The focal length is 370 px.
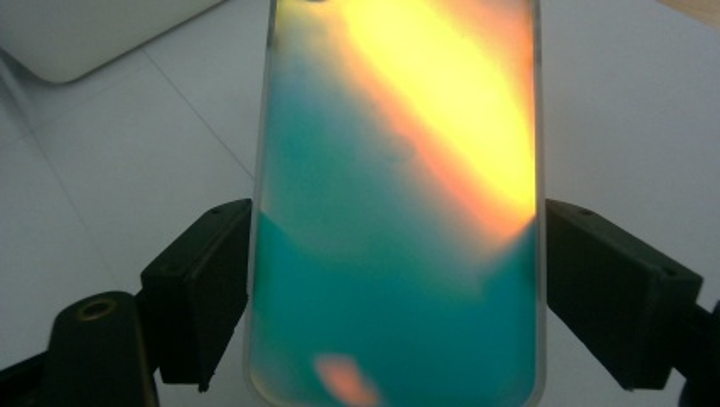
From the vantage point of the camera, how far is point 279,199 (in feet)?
0.264

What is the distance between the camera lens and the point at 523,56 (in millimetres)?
84

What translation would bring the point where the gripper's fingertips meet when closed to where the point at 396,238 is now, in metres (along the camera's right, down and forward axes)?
(-0.001, 0.001, -0.032)

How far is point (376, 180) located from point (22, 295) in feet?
0.735

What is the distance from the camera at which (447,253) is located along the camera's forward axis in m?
0.079

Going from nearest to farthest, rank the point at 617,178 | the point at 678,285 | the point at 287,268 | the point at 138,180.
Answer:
the point at 678,285, the point at 287,268, the point at 617,178, the point at 138,180

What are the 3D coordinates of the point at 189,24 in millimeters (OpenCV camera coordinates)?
(-132, -139, 286)

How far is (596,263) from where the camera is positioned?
7.1 centimetres

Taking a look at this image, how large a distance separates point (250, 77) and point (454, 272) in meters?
0.227

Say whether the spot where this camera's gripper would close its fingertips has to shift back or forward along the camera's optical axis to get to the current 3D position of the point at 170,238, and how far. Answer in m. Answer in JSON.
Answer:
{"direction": "forward", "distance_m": 0.094}

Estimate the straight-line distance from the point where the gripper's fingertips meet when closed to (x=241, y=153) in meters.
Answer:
0.147

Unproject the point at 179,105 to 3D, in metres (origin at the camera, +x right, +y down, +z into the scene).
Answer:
(-0.123, -0.066, 0.250)

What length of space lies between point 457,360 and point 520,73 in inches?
2.56

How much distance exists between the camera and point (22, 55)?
0.776 feet

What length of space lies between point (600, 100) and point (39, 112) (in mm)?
374

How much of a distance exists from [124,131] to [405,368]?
0.247 metres

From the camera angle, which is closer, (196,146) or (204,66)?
(196,146)

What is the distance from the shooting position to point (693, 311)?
0.202 feet

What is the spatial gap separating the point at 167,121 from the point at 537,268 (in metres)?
0.244

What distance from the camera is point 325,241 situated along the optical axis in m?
0.081

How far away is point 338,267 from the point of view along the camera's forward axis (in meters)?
0.080

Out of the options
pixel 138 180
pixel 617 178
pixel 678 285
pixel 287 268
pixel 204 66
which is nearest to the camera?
pixel 678 285

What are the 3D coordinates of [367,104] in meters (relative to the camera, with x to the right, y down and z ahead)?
(0.002, -0.022, 0.082)

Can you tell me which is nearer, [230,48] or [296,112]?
[296,112]

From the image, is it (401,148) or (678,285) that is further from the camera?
(401,148)

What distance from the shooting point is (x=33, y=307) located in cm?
19.3

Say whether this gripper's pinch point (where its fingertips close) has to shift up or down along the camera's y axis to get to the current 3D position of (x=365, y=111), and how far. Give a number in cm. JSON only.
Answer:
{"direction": "up", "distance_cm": 2.7}
